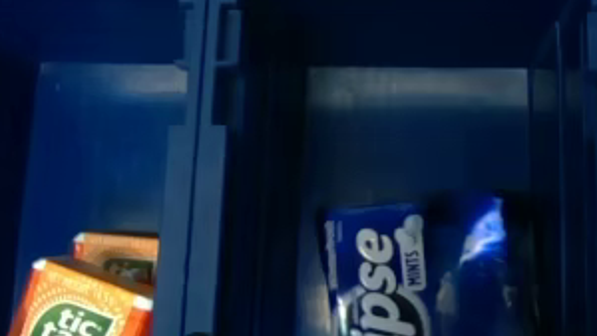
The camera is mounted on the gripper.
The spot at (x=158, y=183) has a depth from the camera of 0.238 m.
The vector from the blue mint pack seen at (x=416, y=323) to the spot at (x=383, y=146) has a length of 0.062 m.
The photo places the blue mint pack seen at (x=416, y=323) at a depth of 0.192 m.
